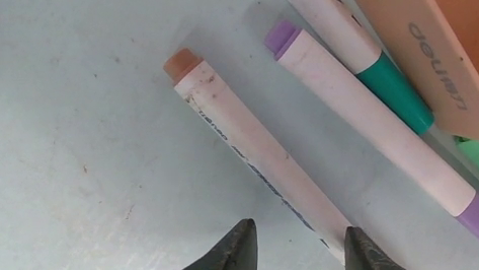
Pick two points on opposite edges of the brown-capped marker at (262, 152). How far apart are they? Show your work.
Physical size ≈ 1.2 cm
Edges: (249, 166), (276, 140)
Size in the image = √((276 − 249)² + (166 − 140)²) = 37 px
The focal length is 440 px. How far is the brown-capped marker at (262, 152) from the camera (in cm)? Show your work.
Depth = focal length × physical size / size in the image = 440 × 1.2 / 37 = 14.3 cm
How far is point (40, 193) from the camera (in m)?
0.139
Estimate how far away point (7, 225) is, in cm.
14.0
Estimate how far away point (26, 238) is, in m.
0.142
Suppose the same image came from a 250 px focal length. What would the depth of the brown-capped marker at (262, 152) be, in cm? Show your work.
Depth = focal length × physical size / size in the image = 250 × 1.2 / 37 = 8.1 cm
